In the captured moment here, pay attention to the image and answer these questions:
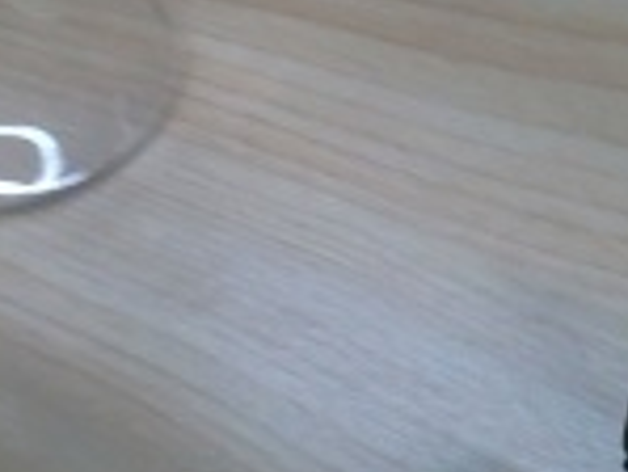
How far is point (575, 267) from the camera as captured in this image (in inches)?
5.34

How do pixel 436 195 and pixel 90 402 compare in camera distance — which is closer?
pixel 90 402

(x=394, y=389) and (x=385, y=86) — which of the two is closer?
(x=394, y=389)

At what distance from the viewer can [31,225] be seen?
0.13 meters

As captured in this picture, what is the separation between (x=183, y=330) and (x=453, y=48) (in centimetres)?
6.6

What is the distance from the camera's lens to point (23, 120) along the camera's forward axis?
0.14 m

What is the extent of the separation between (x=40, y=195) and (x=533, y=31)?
8.4 centimetres

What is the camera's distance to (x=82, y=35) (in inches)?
5.93

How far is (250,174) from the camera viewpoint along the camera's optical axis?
0.14 m

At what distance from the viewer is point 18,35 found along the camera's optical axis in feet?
0.49

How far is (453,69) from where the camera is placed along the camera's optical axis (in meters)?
0.15

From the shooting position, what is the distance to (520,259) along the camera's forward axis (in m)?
0.14

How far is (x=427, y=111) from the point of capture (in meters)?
0.15

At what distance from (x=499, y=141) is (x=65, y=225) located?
0.07 meters

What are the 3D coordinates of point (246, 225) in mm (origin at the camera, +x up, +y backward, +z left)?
(2, -135, 10)

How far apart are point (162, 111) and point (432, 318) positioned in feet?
0.17

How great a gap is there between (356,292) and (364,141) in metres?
0.03

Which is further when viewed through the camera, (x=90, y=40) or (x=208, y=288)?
(x=90, y=40)

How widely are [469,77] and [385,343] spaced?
0.160ft

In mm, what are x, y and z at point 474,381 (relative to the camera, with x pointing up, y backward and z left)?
(-19, -126, -20)

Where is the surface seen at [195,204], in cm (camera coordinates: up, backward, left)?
(0.5, -13.6, 1.8)
